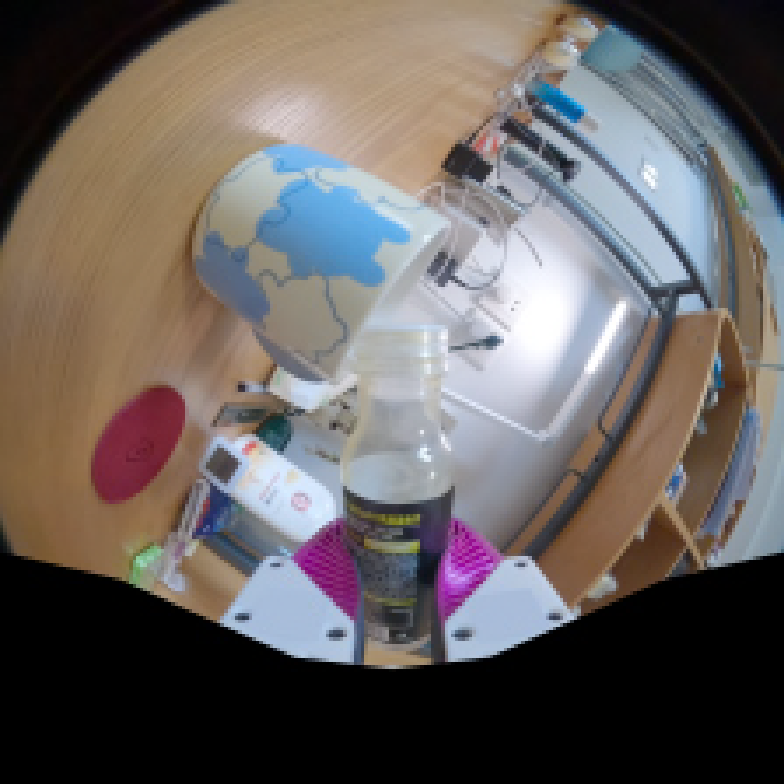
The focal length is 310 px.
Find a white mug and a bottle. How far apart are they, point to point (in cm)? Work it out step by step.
White mug: at (313, 250), depth ≈ 8.0 cm
Bottle: at (397, 460), depth ≈ 9.5 cm
Offset in the image plane ≈ 6.8 cm
Depth offset = 9.5 - 8.0 = 1.5 cm
Straight-line distance = √(offset in the image plane² + depth offset²) = √(6.8² + 1.5²) = 7.0 cm
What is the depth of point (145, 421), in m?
0.124
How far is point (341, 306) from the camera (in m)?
0.085
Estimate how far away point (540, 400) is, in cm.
55.2
